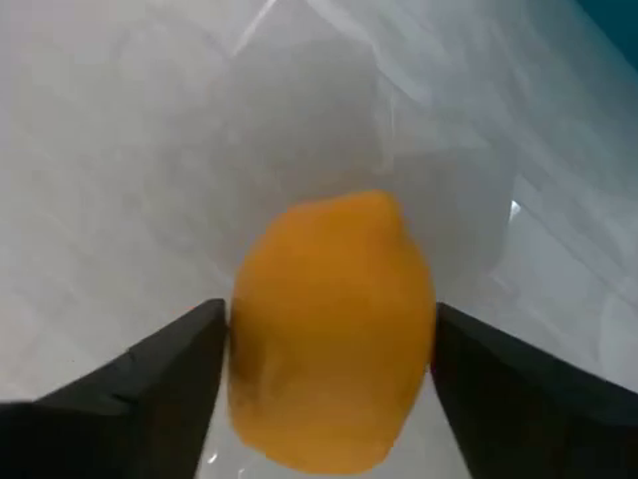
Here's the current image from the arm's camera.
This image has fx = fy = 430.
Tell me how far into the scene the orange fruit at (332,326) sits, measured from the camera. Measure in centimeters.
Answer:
8.3 cm
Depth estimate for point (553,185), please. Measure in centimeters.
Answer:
12.1 cm
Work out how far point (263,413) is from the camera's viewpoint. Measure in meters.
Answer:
0.092 m
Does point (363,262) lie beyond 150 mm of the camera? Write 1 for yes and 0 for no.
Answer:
0
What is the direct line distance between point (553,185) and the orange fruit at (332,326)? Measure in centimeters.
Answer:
7.8 cm
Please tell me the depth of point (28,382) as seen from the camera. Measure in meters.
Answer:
0.139 m
